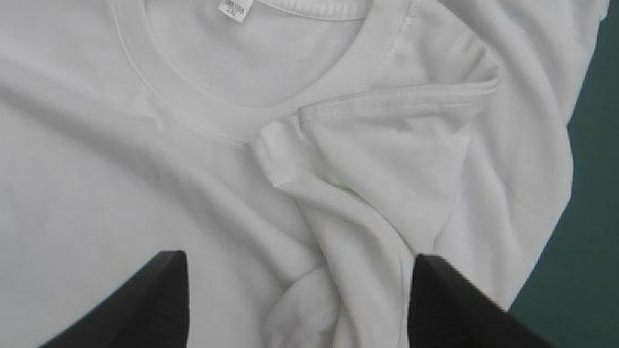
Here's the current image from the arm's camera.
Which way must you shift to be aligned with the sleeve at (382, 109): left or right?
Right

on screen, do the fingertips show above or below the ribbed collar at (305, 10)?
Below

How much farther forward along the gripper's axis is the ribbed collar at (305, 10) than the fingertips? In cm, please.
Around 21.6 centimeters

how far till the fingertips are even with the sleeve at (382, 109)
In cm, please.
Around 16.3 centimeters

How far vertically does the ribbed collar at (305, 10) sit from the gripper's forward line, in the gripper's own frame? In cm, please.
Up by 3.8 centimeters

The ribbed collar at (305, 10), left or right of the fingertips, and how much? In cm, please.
Right by 0.5 centimeters

